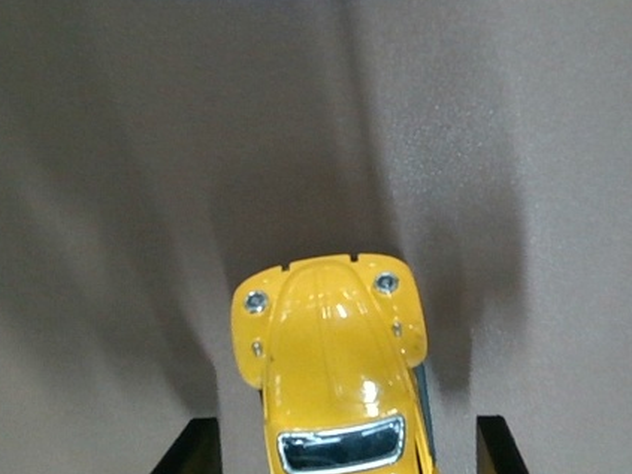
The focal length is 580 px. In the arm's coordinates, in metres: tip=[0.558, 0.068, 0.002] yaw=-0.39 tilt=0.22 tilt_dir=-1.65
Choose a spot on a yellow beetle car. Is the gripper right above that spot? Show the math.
Yellow beetle car: pixel (342, 438)
Spot straight below the gripper: (349, 435)
Error right in the picture ≈ -0.001 m
Error up in the picture ≈ 0.017 m
Picture right, in the arm's axes = (cos(yaw), sin(yaw)) = (cos(-0.39), sin(-0.39)) = (0.925, -0.380)
Picture up, in the arm's axes = (-sin(yaw), cos(yaw)) = (0.380, 0.925)
Move = error right × picture right + error up × picture up = -0.001 × (0.925, -0.380) + 0.017 × (0.380, 0.925) = (0.006, 0.016) m
Goal = tip + move = (0.558, 0.068) + (0.006, 0.016) = (0.564, 0.084) m
Distance to move = √(0.006² + 0.016²) = 0.017 m
Lined up (within 0.02 m)? 0.017 < 0.02, so yes
